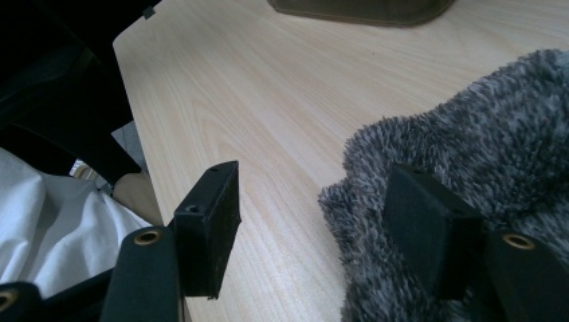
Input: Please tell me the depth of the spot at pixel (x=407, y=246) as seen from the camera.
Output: 3.6 inches
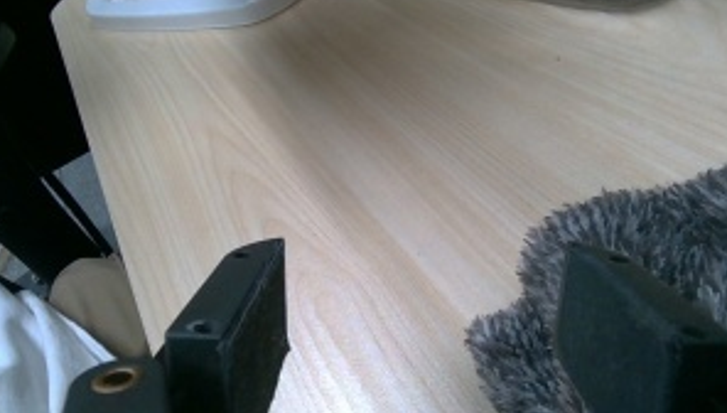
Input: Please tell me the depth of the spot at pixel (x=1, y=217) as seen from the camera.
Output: 18.6 inches
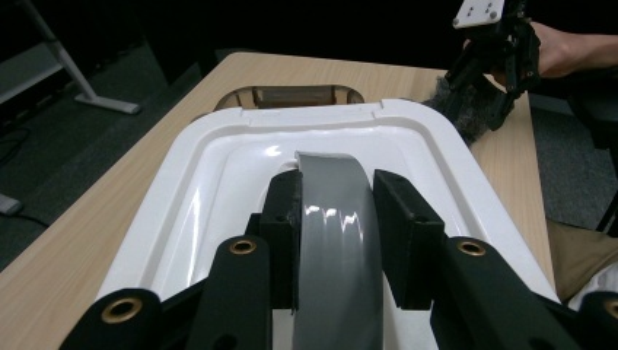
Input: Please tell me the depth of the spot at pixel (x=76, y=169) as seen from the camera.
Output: 60.3 inches
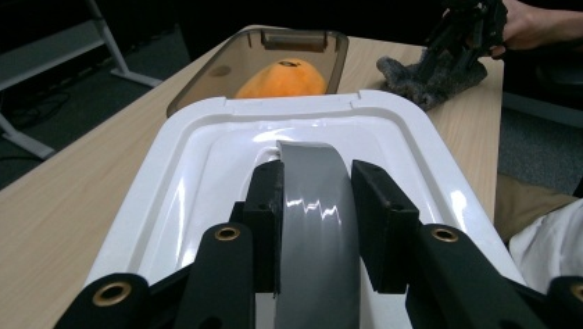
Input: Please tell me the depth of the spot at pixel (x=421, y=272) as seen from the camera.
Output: 2.6 inches
